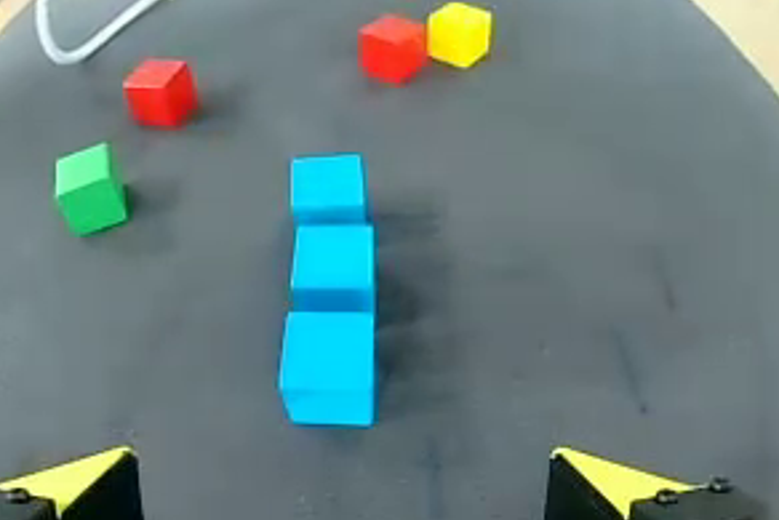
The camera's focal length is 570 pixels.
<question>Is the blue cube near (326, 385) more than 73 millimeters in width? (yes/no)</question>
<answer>no</answer>
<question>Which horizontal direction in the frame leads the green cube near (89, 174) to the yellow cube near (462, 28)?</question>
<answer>right</answer>
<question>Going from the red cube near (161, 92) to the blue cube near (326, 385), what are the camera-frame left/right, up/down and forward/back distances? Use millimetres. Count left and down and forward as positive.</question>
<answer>(-103, 136, -122)</answer>
